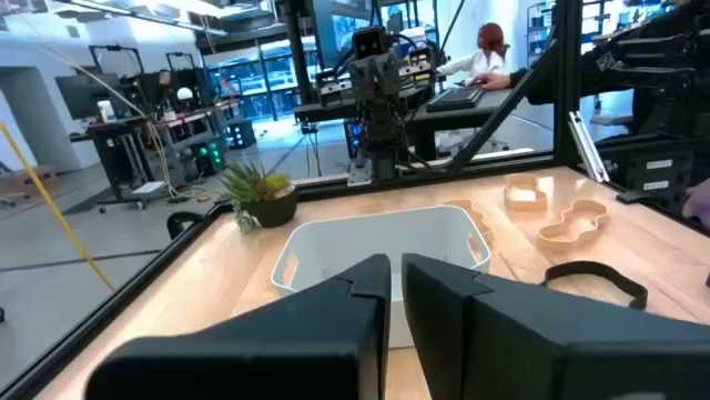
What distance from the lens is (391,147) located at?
73.3 centimetres

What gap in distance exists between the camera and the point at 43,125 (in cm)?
445.7

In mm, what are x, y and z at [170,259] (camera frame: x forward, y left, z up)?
(586, 308, -91)

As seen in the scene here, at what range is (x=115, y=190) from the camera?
13.560 feet

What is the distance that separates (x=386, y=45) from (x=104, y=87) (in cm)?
433.8

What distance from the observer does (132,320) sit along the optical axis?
0.443 m

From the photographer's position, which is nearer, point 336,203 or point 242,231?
point 242,231

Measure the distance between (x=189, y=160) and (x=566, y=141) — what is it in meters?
4.617

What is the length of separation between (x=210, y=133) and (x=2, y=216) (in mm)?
2883

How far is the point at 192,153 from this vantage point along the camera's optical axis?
4.553 metres

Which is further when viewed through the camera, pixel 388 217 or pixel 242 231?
pixel 242 231

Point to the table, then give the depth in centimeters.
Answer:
(444, 298), 7.1 centimeters

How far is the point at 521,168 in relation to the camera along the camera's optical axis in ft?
2.373

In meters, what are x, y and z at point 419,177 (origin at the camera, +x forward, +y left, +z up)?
(0.742, -0.128, 0.055)

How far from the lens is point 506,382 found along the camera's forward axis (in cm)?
5.1

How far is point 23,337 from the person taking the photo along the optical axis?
2.040m

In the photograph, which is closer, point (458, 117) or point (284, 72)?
point (458, 117)

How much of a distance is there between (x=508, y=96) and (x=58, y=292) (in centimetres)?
310.5
